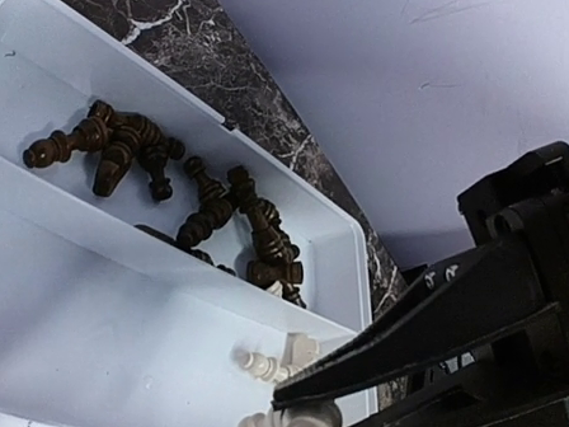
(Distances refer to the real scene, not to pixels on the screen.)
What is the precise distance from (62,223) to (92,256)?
23 mm

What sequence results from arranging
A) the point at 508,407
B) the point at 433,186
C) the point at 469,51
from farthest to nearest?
the point at 433,186
the point at 469,51
the point at 508,407

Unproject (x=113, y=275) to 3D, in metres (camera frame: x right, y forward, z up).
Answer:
(-0.077, 0.184, -0.027)

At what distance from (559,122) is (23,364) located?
48.6 cm

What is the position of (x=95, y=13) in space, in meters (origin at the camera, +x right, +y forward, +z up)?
(-0.118, 0.238, 0.127)

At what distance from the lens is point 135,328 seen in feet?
0.602

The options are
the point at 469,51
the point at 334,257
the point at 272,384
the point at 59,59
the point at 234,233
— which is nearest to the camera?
the point at 59,59

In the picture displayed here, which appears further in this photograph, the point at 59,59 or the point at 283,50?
the point at 283,50

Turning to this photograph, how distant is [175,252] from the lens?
0.595 feet

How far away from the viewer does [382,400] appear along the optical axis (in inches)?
13.18

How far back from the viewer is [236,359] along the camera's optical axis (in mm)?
224

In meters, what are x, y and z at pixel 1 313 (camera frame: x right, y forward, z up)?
(-0.107, 0.138, -0.037)

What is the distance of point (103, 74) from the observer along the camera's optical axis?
19.5 cm

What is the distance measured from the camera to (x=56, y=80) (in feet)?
0.629

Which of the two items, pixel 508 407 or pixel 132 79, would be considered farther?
pixel 132 79

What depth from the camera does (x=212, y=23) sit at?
343mm

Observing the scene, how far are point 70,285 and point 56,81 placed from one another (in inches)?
4.02

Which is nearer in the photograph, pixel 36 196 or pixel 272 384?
pixel 36 196

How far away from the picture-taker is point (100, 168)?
0.604 feet

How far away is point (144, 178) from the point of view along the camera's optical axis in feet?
0.720

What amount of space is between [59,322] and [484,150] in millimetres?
428

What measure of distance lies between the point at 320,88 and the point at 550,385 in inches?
15.81

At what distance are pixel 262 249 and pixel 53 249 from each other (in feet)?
0.412
